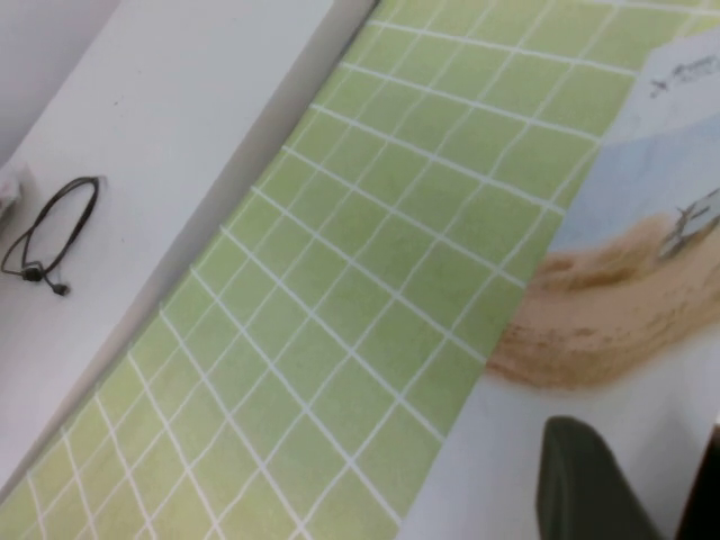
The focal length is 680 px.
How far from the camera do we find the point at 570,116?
0.364 m

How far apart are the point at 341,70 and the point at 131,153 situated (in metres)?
0.333

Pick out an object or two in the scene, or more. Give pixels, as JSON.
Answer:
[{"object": "black cord", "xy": [54, 234]}]

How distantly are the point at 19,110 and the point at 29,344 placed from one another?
1.946 feet

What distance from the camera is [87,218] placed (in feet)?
2.485

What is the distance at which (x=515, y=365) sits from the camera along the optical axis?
30.9 cm

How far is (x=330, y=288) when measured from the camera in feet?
1.380

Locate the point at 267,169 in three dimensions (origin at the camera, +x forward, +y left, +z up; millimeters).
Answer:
(546, 72, 92)

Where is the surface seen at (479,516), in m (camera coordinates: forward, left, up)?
(0.283, -0.050, -0.096)

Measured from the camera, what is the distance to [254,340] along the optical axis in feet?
1.453

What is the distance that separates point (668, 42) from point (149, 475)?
1.284 feet

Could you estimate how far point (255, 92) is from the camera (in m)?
0.641

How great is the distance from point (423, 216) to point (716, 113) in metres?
0.156

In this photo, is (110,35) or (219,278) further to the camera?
(110,35)

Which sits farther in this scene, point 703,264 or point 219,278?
point 219,278

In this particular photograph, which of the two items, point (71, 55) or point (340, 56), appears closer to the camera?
point (340, 56)

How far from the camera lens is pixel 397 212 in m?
0.415

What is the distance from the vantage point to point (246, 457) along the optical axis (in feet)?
1.286
